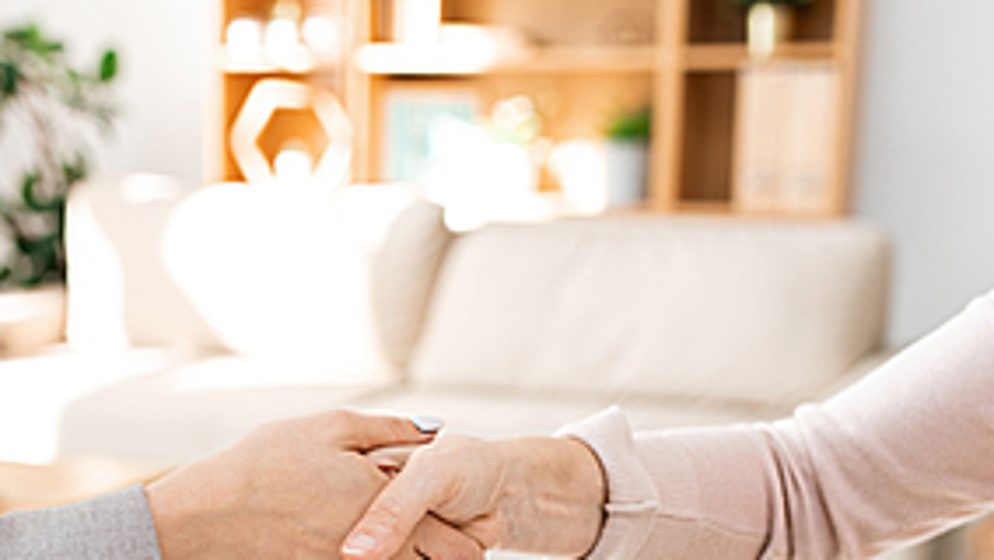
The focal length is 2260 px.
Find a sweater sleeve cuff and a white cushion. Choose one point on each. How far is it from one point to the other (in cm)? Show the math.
Sweater sleeve cuff: pixel (621, 491), depth ≈ 127.5 cm
White cushion: pixel (656, 309), depth ≈ 324.3 cm
Difference in the image plane ≈ 44.1 cm
Depth difference = 324.3 - 127.5 = 196.8 cm
Distance = √(difference in the image plane² + depth difference²) = √(44.1² + 196.8²) = 201.7 cm
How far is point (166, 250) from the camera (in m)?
3.821
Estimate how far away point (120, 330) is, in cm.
393.0
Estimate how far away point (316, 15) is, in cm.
444.2
